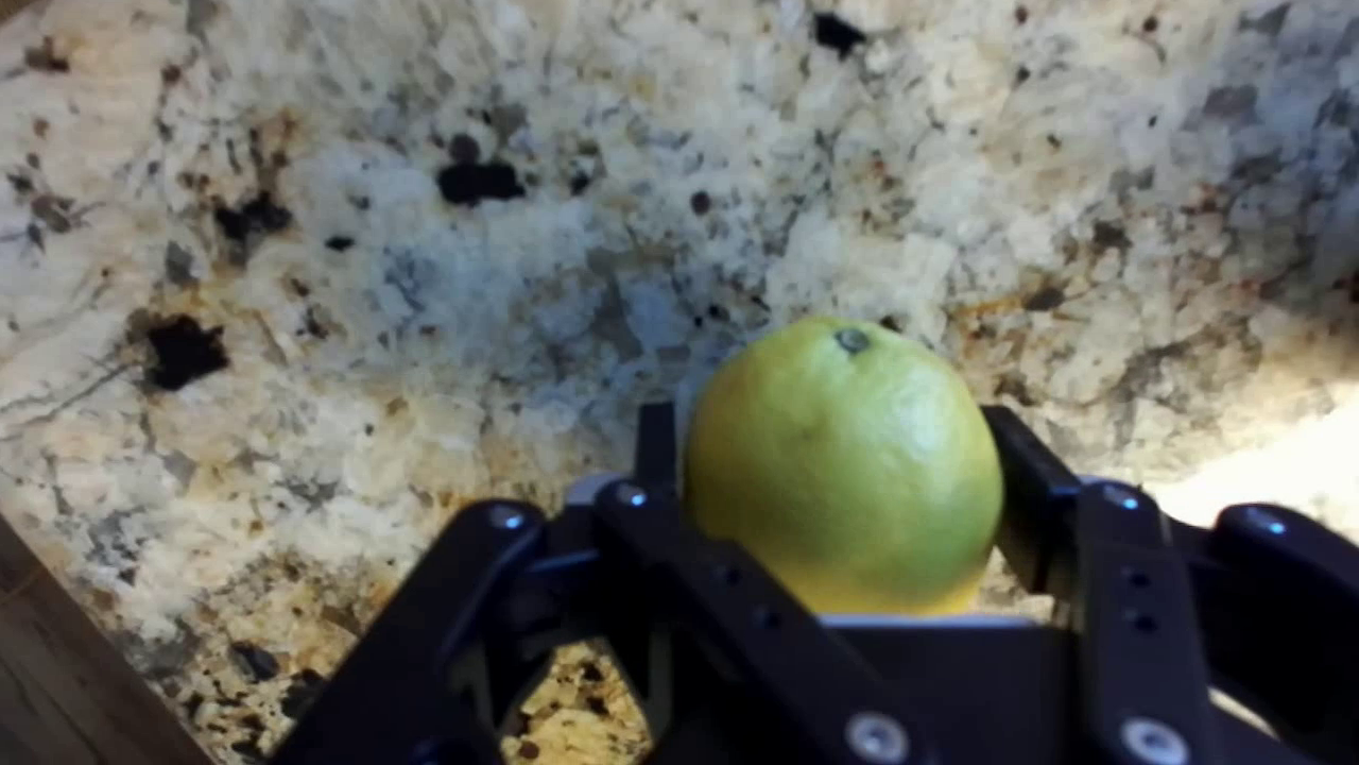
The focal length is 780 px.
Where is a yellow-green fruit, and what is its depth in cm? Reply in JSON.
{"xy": [842, 463], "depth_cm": 12.3}
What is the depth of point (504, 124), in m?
0.156
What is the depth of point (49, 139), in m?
0.158
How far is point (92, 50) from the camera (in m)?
0.153
